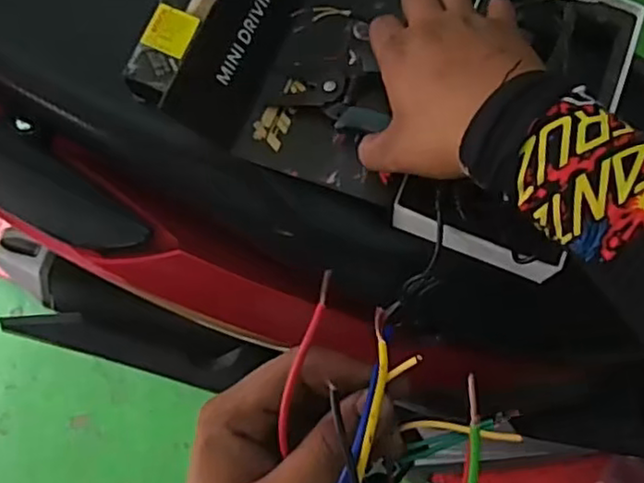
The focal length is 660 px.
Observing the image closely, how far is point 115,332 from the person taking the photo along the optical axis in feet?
3.014

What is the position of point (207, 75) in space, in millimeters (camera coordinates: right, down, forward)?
(-75, -113, 460)

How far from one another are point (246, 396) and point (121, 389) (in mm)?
1263

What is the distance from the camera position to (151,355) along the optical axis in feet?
3.035

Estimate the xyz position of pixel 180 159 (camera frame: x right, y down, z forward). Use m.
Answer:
(-0.111, -0.067, 0.554)

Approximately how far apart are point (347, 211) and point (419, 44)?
0.174 metres

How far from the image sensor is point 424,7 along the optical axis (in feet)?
1.288

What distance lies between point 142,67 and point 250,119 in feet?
0.250

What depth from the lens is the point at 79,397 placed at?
4.803ft

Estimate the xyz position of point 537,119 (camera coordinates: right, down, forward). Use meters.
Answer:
(0.103, -0.058, 0.300)

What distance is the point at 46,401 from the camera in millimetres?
1463

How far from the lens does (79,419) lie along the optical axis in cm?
145.9

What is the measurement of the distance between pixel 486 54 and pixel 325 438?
0.710 ft

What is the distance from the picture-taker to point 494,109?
31.6 cm

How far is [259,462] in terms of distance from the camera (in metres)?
0.273

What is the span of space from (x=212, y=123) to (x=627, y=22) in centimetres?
31.6

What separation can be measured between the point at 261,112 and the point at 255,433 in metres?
0.260

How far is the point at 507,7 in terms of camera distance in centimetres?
39.0
